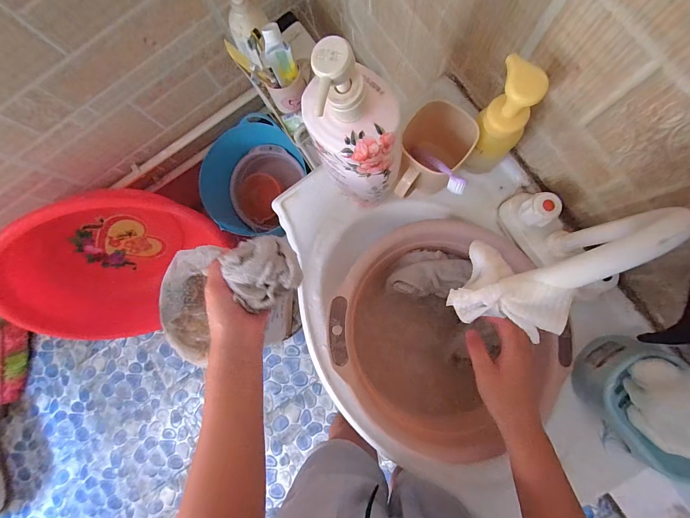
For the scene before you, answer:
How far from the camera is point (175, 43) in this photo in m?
0.749

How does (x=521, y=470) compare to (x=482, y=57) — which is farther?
(x=482, y=57)

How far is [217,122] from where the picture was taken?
3.344ft

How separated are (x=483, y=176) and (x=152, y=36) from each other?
778 mm

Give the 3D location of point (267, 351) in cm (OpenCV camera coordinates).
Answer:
(-30.1, 35.8, 123.4)

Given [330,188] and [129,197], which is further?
[129,197]

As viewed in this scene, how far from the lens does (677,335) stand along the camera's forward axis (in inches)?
12.42

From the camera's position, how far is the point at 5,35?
1.874 feet

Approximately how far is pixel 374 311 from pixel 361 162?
25.7cm

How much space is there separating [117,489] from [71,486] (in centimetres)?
18.5

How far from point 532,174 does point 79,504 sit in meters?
1.884

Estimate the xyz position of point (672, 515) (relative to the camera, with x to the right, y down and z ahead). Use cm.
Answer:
(105.4, 82.4, 102.0)

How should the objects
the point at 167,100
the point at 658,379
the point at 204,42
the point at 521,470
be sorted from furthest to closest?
the point at 167,100
the point at 204,42
the point at 658,379
the point at 521,470

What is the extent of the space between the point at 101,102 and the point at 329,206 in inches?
27.16

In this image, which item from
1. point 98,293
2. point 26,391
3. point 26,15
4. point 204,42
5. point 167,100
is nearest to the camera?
point 26,15

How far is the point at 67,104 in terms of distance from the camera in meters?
0.721

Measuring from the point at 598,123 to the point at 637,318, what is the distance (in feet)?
0.895

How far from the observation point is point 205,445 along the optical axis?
1.026 ft

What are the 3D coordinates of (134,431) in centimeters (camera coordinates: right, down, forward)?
(-85.4, 70.1, 129.0)

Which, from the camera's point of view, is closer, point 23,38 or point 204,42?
point 23,38

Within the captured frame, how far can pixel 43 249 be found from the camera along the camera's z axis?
0.919 m

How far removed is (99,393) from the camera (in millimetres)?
1311

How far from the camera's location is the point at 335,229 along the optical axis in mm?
489
